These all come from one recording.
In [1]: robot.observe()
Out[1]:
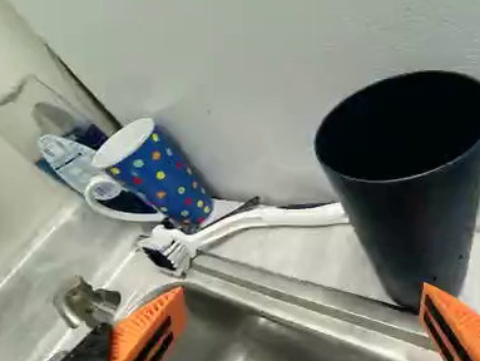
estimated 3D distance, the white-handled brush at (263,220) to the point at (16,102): 315 mm.
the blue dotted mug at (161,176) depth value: 405 mm.
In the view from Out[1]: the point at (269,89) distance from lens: 276 mm.
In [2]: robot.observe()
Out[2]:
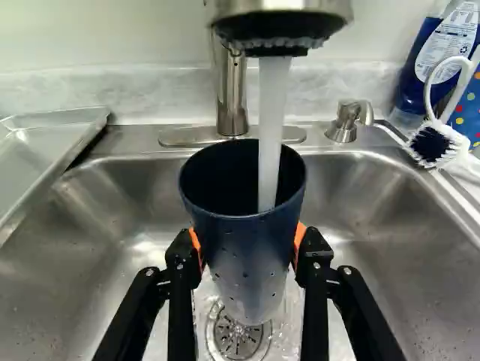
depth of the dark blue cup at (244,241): 85 mm.
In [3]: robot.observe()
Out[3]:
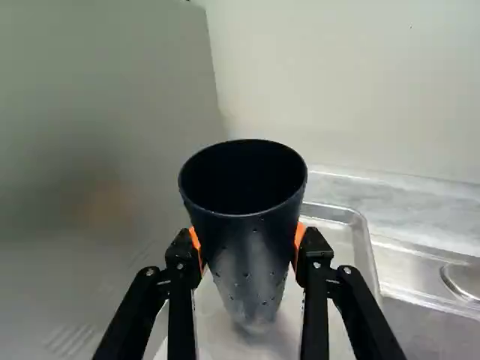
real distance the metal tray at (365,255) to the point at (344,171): 136 mm.
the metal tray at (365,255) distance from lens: 254 mm.
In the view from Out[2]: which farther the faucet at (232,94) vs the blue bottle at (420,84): The blue bottle.
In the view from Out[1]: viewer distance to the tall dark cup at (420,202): 131 mm.
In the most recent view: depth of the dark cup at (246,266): 95 mm.
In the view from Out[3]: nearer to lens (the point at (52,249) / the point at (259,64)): The point at (52,249).
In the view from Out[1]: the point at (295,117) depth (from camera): 281 mm.
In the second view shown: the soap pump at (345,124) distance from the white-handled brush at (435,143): 120 mm.
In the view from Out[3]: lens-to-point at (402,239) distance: 298 mm.
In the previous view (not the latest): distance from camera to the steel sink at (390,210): 292 mm.
